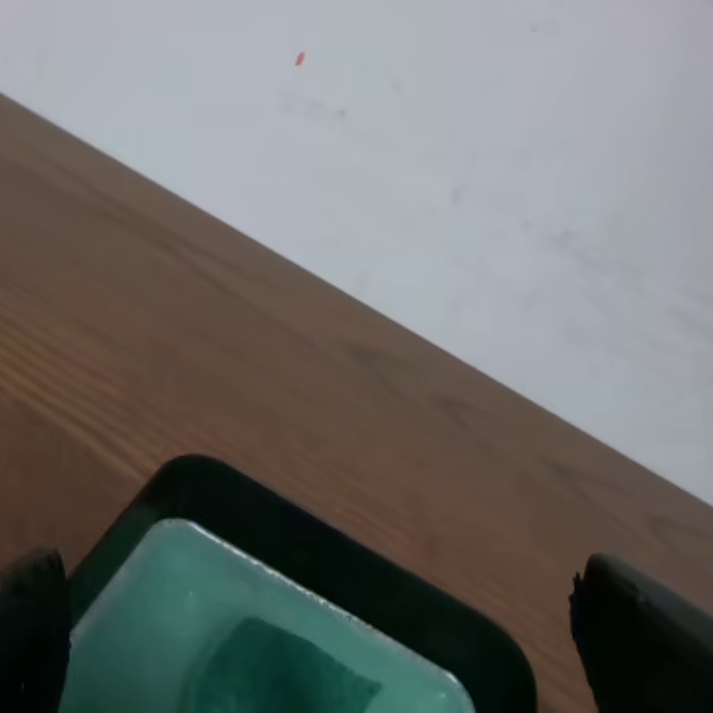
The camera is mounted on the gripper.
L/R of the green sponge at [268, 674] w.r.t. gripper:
Left
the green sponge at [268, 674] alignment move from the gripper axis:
Left: 1.9 centimeters, down: 13.5 centimeters
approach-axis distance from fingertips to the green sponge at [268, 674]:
8.8 centimeters
